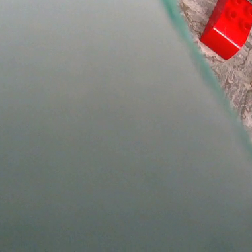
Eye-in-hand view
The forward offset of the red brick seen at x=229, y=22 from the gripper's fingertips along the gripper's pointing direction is 0.151 m.
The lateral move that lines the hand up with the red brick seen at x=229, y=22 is 0.082 m right.
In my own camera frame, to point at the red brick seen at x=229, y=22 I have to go up.
